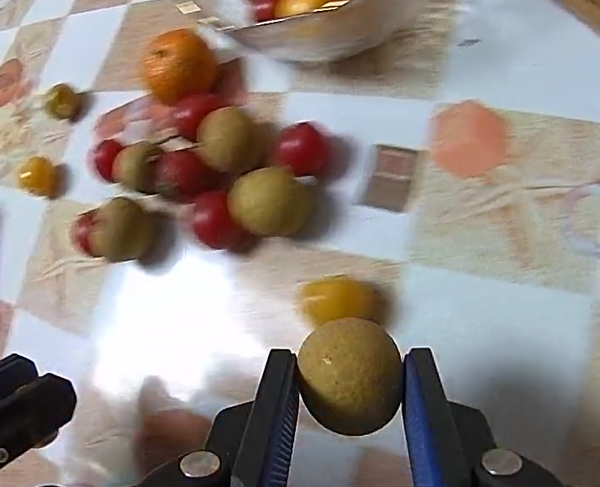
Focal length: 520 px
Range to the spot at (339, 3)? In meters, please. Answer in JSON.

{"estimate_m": 0.155}

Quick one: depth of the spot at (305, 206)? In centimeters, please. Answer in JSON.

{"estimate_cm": 18.3}

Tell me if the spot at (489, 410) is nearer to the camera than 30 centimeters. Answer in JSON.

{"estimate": true}

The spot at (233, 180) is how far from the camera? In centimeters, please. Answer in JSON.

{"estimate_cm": 21.1}

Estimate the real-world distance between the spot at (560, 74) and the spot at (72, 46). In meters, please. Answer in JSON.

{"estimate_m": 0.286}

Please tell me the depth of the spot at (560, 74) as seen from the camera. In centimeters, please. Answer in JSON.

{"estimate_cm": 17.0}

